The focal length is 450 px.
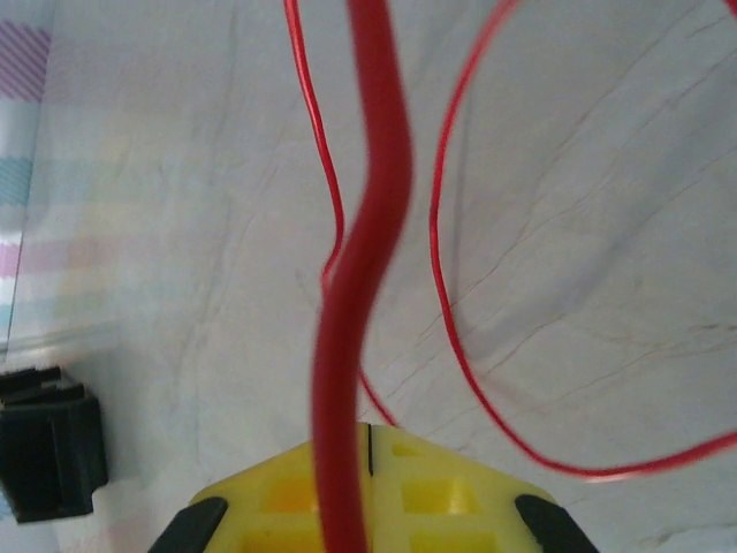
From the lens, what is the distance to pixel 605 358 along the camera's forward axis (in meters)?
0.133

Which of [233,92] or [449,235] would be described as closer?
[449,235]

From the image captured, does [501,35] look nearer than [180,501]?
Yes

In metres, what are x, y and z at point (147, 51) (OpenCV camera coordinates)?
(-0.143, -0.151, 0.298)

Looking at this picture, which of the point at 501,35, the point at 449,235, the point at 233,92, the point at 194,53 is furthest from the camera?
the point at 194,53

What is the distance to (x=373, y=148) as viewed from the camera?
0.181 metres

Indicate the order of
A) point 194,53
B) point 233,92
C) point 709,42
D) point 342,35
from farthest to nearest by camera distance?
point 194,53, point 233,92, point 342,35, point 709,42

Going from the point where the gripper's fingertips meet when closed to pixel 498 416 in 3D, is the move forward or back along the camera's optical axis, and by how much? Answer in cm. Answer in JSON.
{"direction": "forward", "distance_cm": 6.7}

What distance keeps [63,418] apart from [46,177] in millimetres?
262

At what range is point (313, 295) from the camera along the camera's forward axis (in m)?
0.217

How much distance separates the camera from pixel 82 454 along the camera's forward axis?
17.66 inches

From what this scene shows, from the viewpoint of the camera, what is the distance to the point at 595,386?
0.445ft

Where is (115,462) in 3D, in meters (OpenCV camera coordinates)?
(-0.257, 0.192, 0.466)

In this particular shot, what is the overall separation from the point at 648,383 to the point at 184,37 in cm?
28.8

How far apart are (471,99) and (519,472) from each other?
0.422ft

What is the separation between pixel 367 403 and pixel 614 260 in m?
0.119

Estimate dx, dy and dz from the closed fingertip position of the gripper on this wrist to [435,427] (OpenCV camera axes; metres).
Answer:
(0.027, 0.024, 0.086)

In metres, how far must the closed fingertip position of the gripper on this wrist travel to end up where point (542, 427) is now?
0.082

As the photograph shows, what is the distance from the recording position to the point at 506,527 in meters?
0.057

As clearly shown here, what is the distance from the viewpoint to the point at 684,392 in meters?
0.120

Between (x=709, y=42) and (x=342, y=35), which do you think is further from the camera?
(x=342, y=35)

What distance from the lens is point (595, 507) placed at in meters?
0.140

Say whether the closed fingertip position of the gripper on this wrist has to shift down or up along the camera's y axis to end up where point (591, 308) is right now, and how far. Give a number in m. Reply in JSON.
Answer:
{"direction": "up", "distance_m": 0.026}

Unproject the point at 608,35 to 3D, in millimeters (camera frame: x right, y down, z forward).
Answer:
(66, -66, 121)

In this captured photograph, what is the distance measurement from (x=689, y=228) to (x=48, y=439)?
55.1cm

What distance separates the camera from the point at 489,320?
0.157m

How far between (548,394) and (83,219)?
0.445 m
